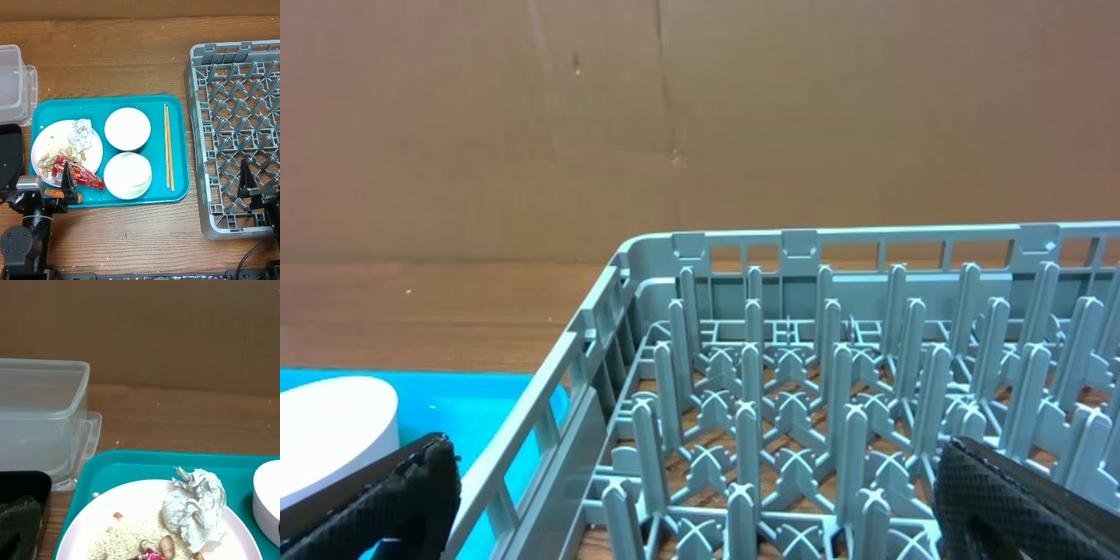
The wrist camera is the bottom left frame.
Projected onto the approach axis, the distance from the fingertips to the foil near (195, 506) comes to 4 in.
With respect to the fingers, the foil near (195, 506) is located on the right.
